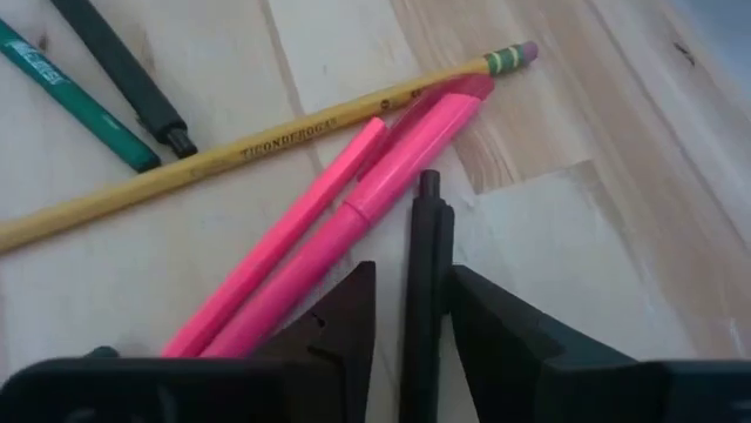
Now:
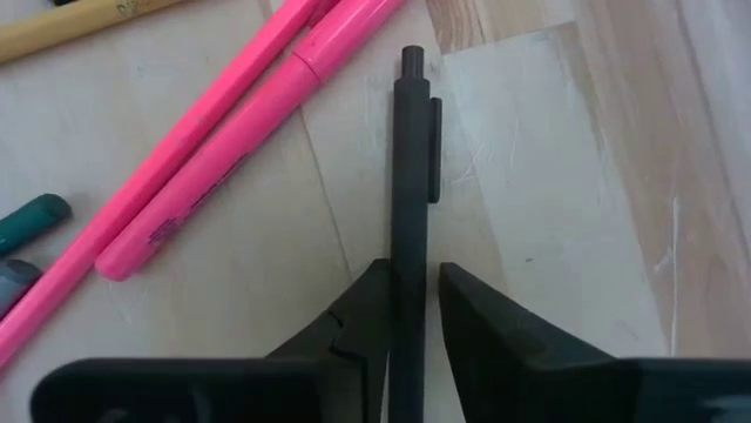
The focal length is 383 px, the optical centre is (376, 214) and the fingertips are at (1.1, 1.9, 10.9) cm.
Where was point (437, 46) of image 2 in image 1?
[470, 188]
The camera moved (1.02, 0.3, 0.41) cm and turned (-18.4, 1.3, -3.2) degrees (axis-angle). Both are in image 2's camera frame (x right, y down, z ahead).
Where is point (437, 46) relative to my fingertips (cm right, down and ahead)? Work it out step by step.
In image 1: (470, 188)
Lens distortion: small
With the camera's turn undone = (470, 188) rotated by (18.4, -1.3, 3.2) degrees = (472, 63)
Disparity in x = 472 − 437 = 35 px
Pixels from centre = 472 − 376 = 96 px
Depth = (focal length × move right − pixels from centre × move ahead) / disparity = (383 × 1.02 − 96 × 0.41) / 35 = (390.66 − 39.36) / 35 = 351.3 / 35 = 10.0 cm
Right of the camera = (x − centre x) × depth / focal length = (437 − 376) × 10.0 / 383 = 1.6 cm
Down from the camera = (y − centre y) × depth / focal length = (46 − 214) × 10.0 / 383 = -4.4 cm
From the fingertips = (right, down, depth) − fingertips = (1.6, -4.4, 10.0) − (1.1, 1.9, 10.9) = (0.5, -6.3, -0.9) cm
Between the fingers? no
